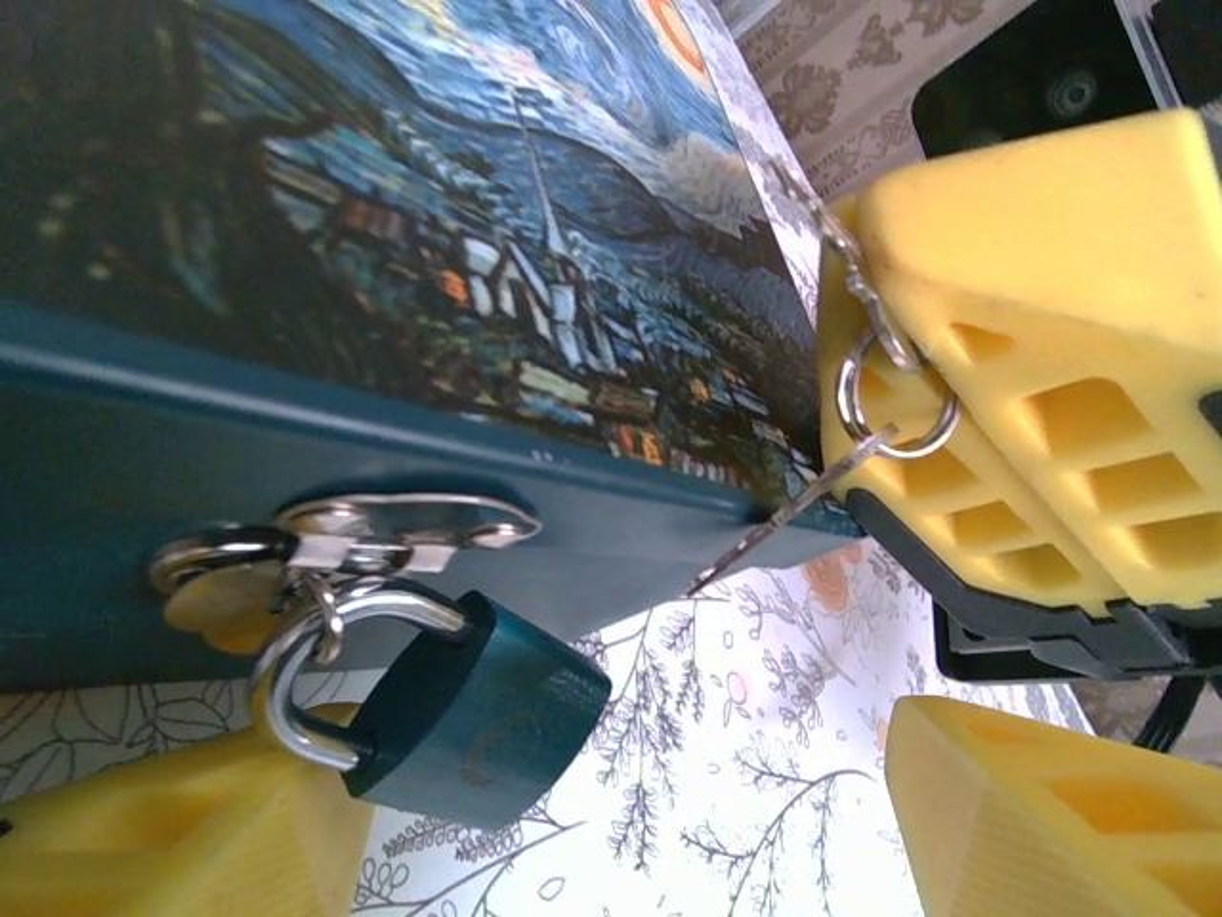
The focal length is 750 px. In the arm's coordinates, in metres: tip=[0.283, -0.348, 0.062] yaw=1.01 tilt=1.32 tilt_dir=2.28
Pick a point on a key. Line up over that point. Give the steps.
Key: pixel (764, 530)
Spot straight below the gripper: (410, 809)
Error right in the picture ≈ -0.006 m (measured parallel to the ground, though from here the point appears right of the landing spot)
Error up in the picture ≈ 0.015 m
Picture right, in the arm's axes = (cos(yaw), sin(yaw)) = (cos(1.01), sin(1.01)) = (0.532, 0.847)
Picture up, in the arm's axes = (-sin(yaw), cos(yaw)) = (-0.847, 0.532)
Move = error right * picture right + error up * picture up = -0.006 * (0.532, 0.847) + 0.015 * (-0.847, 0.532) = (-0.016, 0.003) m
New position = tip + move = (0.283, -0.348) + (-0.016, 0.003) = (0.267, -0.345) m
Length of the move = sqrt((-0.016)^2 + 0.003^2) = 0.016 m
Lined up before the move (within 0.02 m)? 0.016 < 0.02, so yes
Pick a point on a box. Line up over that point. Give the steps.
Box: pixel (382, 230)
Spot straight below the gripper: (410, 809)
Error right in the picture ≈ -0.060 m
Error up in the picture ≈ 0.014 m
Picture right, in the arm's axes = (cos(yaw), sin(yaw)) = (cos(1.01), sin(1.01)) = (0.532, 0.847)
Picture up, in the arm's axes = (-sin(yaw), cos(yaw)) = (-0.847, 0.532)
Move = error right * picture right + error up * picture up = -0.060 * (0.532, 0.847) + 0.014 * (-0.847, 0.532) = (-0.044, -0.043) m
New position = tip + move = (0.283, -0.348) + (-0.044, -0.043) = (0.239, -0.391) m
Length of the move = sqrt((-0.044)^2 + (-0.043)^2) = 0.062 m
Lined up before the move (within 0.02 m)? 0.062 >= 0.02, so no
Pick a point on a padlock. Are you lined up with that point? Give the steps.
Padlock: pixel (468, 717)
Spot straight below the gripper: (410, 809)
Error right in the picture ≈ -0.027 m (measured parallel to the ground, though from here the point appears right of the landing spot)
Error up in the picture ≈ -0.006 m (measured parallel to the ground, though from here the point appears above the landing spot)
Picture right, in the arm's axes = (cos(yaw), sin(yaw)) = (cos(1.01), sin(1.01)) = (0.532, 0.847)
Picture up, in the arm's axes = (-sin(yaw), cos(yaw)) = (-0.847, 0.532)
Move = error right * picture right + error up * picture up = -0.027 * (0.532, 0.847) + (-0.006) * (-0.847, 0.532) = (-0.009, -0.026) m
New position = tip + move = (0.283, -0.348) + (-0.009, -0.026) = (0.274, -0.374) m
Length of the move = sqrt((-0.009)^2 + (-0.026)^2) = 0.028 m
Lined up (within 0.02 m)? 0.028 >= 0.02, so no
